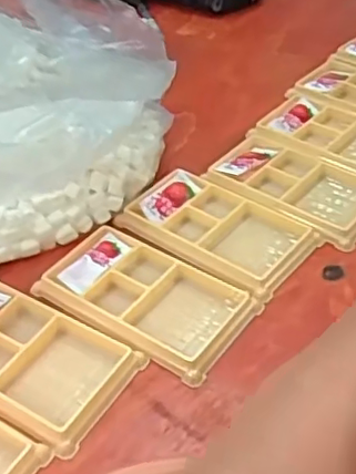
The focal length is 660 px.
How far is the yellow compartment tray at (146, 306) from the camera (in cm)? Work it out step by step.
Edge pixels: (69, 251), (228, 345)
Real size ≈ 12.4 cm
Apparent size = √((228 - 69)² + (345 - 251)²) = 185 px
Distance = focal length × real size / apparent size = 660 × 12.4 / 185 = 44.2 cm
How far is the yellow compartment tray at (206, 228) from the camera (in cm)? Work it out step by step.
Edge pixels: (143, 192), (294, 270)
Real size ≈ 12.7 cm
Apparent size = √((294 - 143)² + (270 - 192)²) = 170 px
Distance = focal length × real size / apparent size = 660 × 12.7 / 170 = 49.3 cm
